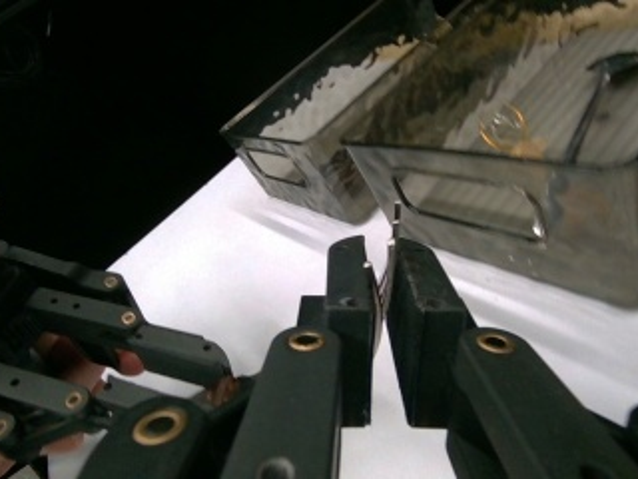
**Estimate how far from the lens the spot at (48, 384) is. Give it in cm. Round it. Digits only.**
16

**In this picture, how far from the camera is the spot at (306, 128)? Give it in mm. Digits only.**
440

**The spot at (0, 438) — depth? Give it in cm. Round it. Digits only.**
14

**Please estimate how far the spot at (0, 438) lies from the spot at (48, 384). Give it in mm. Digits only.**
20

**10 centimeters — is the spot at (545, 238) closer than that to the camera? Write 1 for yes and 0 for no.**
0

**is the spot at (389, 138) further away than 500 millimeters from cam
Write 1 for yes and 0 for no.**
0

